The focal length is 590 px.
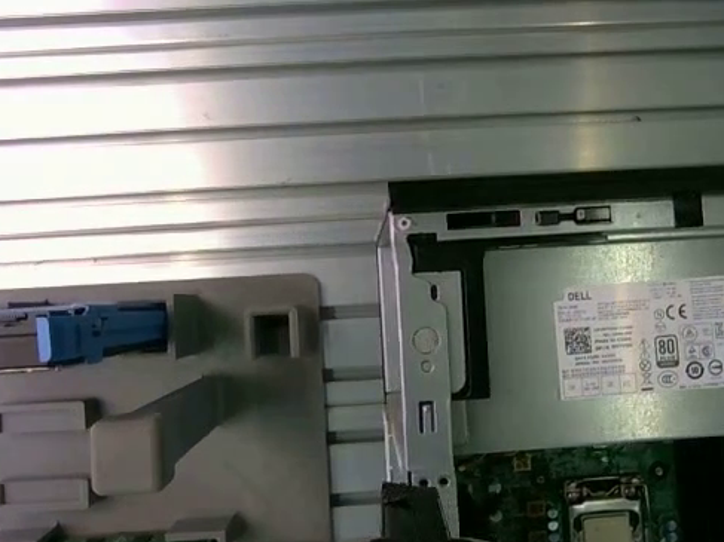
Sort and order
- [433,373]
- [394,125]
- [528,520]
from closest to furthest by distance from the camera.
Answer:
1. [433,373]
2. [528,520]
3. [394,125]

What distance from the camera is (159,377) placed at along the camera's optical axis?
14.43 inches

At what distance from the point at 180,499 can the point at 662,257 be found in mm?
306

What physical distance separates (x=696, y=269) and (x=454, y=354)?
0.101 meters

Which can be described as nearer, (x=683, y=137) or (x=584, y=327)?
(x=584, y=327)

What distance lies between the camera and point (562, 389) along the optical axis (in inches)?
8.57

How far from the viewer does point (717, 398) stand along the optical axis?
0.713 ft

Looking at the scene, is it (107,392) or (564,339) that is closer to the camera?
(564,339)

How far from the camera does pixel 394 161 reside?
0.382 meters

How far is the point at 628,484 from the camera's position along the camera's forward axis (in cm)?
35.1

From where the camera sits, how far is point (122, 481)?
8.97 inches

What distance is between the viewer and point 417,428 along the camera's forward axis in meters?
0.202

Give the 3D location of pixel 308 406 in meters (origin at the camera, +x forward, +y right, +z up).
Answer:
(0.369, -0.033, -0.085)

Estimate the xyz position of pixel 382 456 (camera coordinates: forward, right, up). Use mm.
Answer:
(372, 13, -118)

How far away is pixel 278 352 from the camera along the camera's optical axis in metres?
0.357

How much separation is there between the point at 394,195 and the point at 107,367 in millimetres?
249

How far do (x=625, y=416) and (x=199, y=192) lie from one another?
0.281 metres
